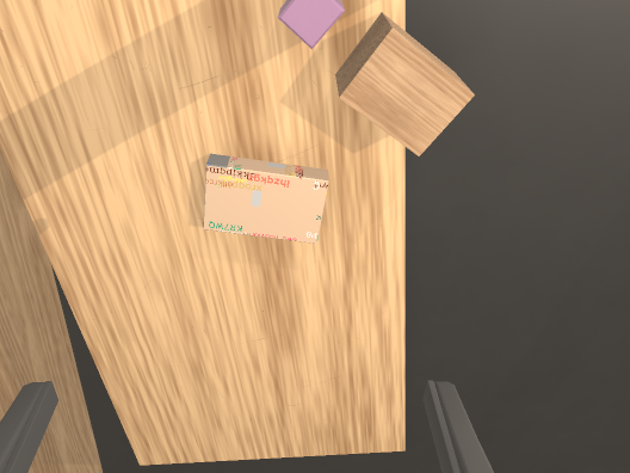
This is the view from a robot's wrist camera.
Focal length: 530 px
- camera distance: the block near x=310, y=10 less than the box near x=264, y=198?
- Yes
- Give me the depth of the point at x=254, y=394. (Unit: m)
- Around 0.56 m.
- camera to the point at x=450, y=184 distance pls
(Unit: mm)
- Looks like 436 mm.
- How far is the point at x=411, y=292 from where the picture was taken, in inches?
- Somewhere near 19 in.
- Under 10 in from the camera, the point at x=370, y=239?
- No
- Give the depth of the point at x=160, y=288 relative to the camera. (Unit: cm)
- Estimated at 49 cm.
